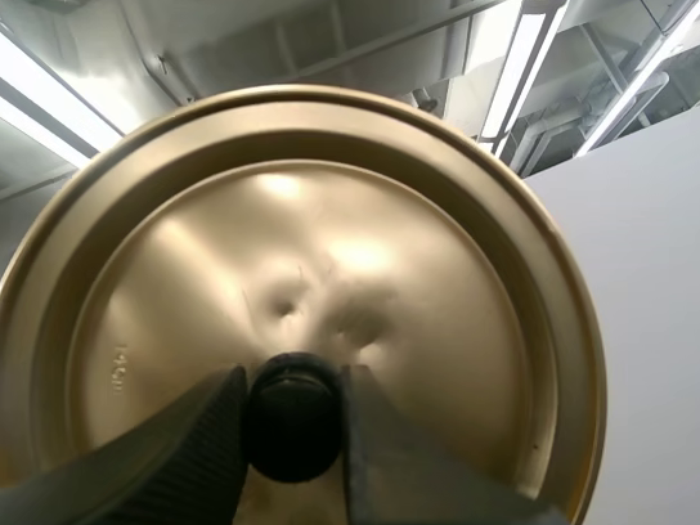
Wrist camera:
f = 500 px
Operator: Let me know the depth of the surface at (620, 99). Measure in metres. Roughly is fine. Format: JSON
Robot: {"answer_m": 3.81}
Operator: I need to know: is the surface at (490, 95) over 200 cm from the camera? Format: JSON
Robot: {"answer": true}
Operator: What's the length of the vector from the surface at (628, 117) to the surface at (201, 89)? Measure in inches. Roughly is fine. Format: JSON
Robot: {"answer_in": 148}
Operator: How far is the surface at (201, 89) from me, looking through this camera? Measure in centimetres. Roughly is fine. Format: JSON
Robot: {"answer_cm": 221}
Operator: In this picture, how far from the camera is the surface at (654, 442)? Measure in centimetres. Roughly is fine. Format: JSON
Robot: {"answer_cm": 43}
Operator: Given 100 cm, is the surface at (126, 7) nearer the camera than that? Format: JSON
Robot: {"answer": false}
